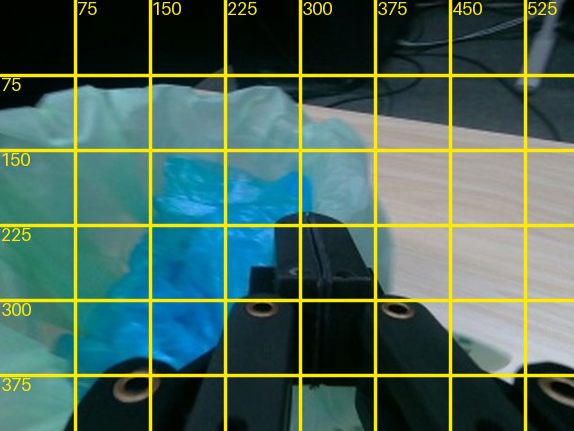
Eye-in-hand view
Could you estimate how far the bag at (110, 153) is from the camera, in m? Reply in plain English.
The bag at (110, 153) sits about 0.177 meters away.

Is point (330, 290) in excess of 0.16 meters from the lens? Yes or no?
No.

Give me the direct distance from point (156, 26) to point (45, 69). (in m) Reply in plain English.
About 0.393 meters apart.

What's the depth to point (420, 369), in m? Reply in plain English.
Roughly 0.056 meters.

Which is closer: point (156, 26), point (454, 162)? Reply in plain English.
Point (454, 162), by the look of it.

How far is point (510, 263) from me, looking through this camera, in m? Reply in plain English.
It's roughly 0.296 meters from the lens.

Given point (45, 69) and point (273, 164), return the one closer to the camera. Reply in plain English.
Pretty sure it's point (273, 164).

